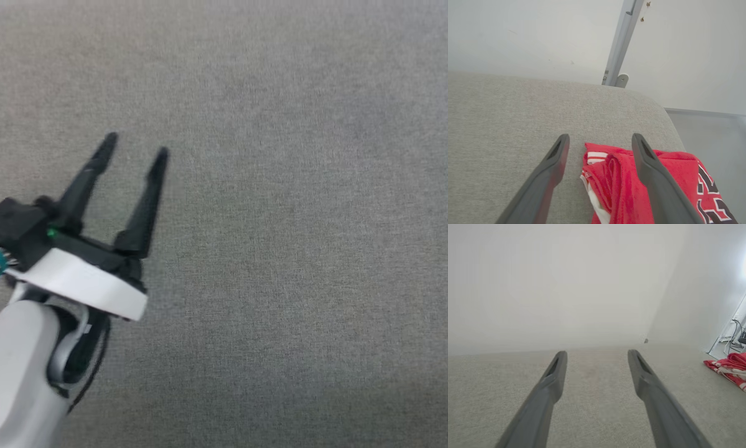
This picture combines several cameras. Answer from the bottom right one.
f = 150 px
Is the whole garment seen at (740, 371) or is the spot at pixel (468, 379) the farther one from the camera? The whole garment seen at (740, 371)
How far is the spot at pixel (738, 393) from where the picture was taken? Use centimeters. Roughly 35cm
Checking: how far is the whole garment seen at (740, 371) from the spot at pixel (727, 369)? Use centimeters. Roughly 3cm
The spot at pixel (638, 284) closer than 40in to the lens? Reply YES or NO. YES
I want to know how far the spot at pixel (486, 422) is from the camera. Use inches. Roughly 7in
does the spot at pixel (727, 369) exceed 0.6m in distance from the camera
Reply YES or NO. NO
